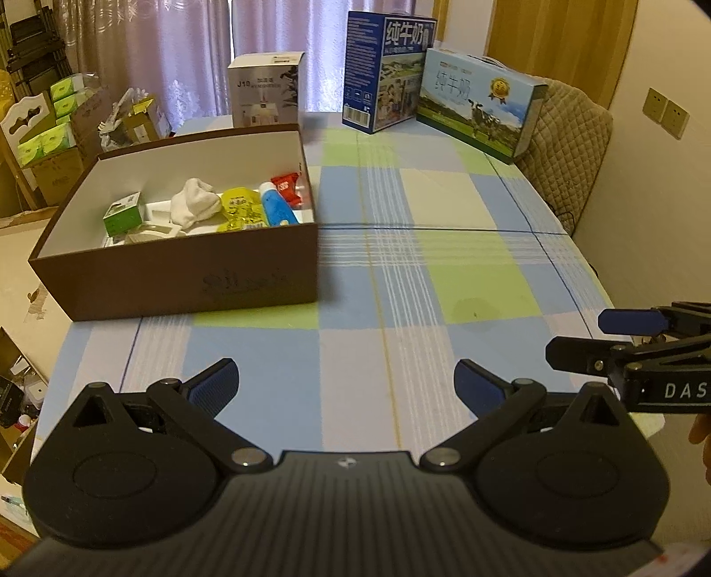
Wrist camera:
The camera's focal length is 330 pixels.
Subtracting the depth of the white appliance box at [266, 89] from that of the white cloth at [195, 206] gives -9 centimetres.
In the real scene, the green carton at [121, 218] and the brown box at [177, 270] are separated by 17 centimetres, point to point.
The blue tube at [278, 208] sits 43 centimetres from the camera.
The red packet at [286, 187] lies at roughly 47 centimetres from the camera.
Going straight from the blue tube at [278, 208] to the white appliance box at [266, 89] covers 26 centimetres.
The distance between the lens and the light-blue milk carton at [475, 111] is 62 centimetres.
